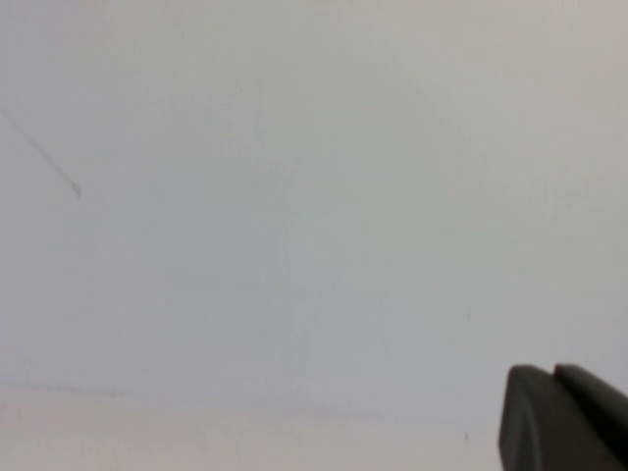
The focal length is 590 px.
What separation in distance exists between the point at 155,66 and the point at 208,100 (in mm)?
54

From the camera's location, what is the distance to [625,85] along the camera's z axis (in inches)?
20.47

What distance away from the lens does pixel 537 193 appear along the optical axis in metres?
0.555

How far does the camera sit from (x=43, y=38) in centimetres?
52.5

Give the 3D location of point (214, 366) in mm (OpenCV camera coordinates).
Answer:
(-95, 129, 613)

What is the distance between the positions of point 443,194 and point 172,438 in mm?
336

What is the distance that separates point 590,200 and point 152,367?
0.456m

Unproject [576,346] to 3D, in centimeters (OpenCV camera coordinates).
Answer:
(27.2, 10.6, 60.3)

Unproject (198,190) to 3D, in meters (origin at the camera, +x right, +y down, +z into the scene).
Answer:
(-0.103, -0.049, 0.568)

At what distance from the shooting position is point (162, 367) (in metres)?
0.611

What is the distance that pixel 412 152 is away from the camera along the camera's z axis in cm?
54.9

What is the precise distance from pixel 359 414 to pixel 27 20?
1.604ft

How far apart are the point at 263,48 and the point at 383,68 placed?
10.7cm

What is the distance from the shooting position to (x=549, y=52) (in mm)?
516

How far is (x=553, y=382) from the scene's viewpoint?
0.342 ft

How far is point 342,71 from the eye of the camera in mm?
530

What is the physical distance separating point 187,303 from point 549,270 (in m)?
0.356

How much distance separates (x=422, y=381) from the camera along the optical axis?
0.619 meters
